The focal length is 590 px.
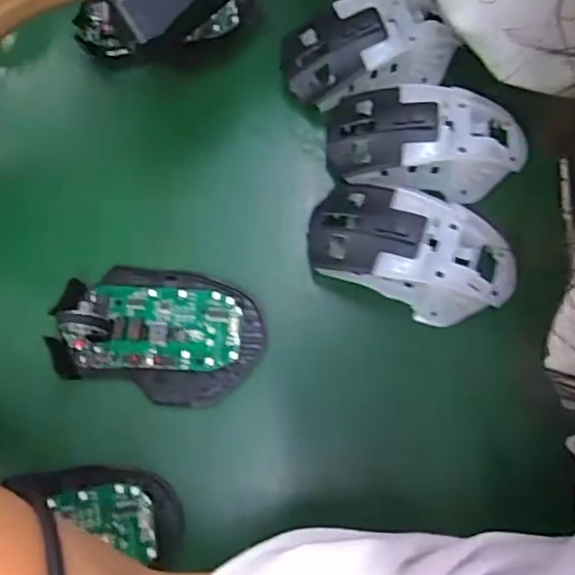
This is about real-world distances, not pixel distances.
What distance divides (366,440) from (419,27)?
0.256 metres

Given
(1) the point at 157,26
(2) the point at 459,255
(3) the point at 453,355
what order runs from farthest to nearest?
(3) the point at 453,355, (2) the point at 459,255, (1) the point at 157,26

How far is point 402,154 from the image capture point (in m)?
0.332

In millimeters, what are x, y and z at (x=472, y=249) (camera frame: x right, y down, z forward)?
(100, -20, 319)

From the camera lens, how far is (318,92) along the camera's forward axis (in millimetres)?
361

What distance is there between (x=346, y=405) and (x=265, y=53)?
0.244 meters

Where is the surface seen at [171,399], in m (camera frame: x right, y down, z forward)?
(-0.063, 0.061, 0.323)

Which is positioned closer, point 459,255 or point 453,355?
point 459,255

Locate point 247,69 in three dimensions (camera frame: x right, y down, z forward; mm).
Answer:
(-28, -151, 412)

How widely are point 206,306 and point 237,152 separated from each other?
0.159 meters

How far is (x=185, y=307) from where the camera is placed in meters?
0.331

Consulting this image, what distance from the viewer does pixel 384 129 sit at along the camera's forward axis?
334mm

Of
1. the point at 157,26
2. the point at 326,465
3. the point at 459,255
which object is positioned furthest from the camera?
the point at 326,465

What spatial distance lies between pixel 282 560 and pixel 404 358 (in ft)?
0.813

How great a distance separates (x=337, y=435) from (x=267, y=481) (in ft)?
0.183

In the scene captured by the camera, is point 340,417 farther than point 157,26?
Yes

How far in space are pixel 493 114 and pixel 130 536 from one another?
307 millimetres

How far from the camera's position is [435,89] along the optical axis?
1.116ft

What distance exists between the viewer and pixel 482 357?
401mm

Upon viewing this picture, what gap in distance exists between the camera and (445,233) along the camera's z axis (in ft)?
1.036

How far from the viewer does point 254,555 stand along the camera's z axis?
18.7 centimetres

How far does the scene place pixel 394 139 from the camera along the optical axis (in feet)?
1.093

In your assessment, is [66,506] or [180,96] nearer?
[66,506]
